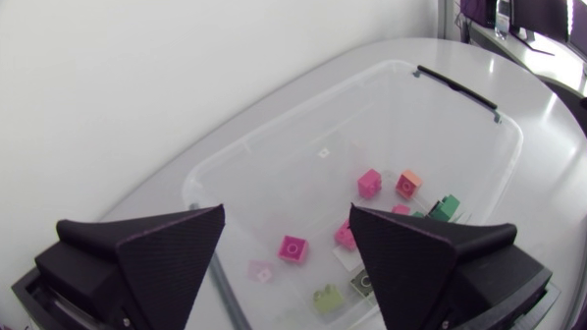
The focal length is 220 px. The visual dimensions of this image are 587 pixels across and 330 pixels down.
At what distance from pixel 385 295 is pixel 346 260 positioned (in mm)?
222

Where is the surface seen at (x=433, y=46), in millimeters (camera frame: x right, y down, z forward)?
(502, -409, 592)

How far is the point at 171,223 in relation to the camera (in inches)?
2.49

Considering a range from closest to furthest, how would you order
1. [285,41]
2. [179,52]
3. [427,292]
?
[427,292]
[179,52]
[285,41]

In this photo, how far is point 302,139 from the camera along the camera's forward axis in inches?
9.34

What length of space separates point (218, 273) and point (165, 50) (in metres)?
0.446

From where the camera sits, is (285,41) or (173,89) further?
(285,41)

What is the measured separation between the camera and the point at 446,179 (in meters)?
0.259

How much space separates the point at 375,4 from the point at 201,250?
0.906 m

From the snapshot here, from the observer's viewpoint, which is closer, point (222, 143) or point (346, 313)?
point (346, 313)

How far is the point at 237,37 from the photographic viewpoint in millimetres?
449

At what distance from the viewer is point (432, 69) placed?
0.503m

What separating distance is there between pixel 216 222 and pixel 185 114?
461mm

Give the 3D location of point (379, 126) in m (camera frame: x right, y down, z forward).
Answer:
(0.116, -0.051, 0.281)

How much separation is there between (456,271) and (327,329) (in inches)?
9.98

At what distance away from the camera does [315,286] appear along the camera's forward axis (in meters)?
0.259

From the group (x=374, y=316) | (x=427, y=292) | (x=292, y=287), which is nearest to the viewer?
(x=427, y=292)

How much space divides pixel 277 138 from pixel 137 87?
1.226 ft

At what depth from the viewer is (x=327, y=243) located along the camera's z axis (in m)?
0.294

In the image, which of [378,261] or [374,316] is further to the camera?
[374,316]

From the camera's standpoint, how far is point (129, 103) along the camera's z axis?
0.373m

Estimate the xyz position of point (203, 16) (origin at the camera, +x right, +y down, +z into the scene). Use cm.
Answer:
(-19.2, -31.9, 37.2)

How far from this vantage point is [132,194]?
0.460m
